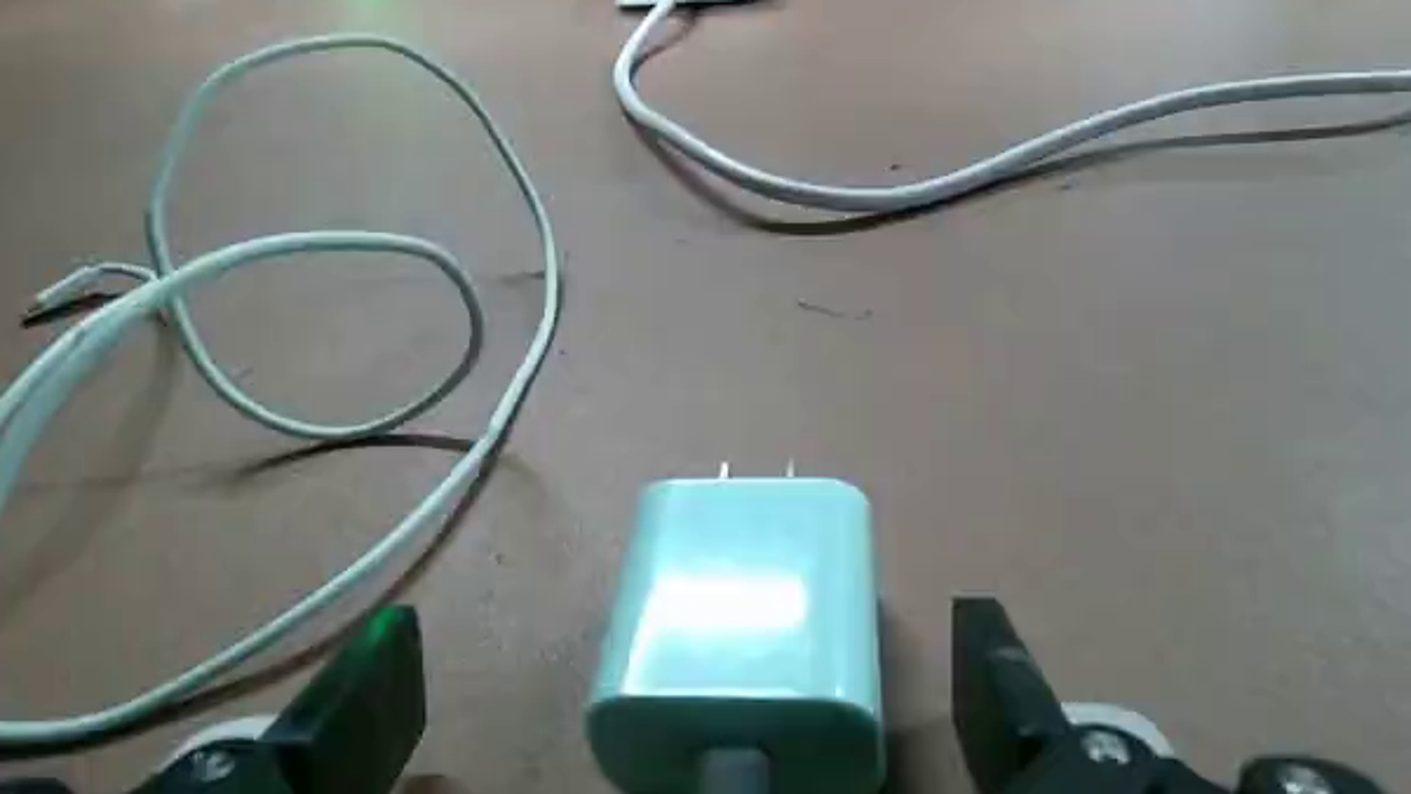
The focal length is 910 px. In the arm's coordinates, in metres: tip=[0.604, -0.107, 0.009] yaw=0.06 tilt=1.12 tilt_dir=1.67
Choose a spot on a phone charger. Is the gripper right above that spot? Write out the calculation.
Phone charger: pixel (743, 630)
Spot straight below the gripper: (695, 611)
Error right in the image ≈ 0.009 m
Error up in the image ≈ -0.018 m
Image right, in the arm's axes = (cos(yaw), sin(yaw)) = (cos(0.06), sin(0.06)) = (0.998, 0.060)
Image up, in the arm's axes = (-sin(yaw), cos(yaw)) = (-0.060, 0.998)
Move = error right * image right + error up * image up = 0.009 * (0.998, 0.060) + (-0.018) * (-0.060, 0.998) = (0.010, -0.017) m
Target = tip + move = (0.604, -0.107) + (0.010, -0.017) = (0.614, -0.124) m
Distance to move = sqrt(0.010^2 + (-0.017)^2) = 0.01972 m
Lined up (within 0.02 m)? 0.01972 < 0.02, so yes
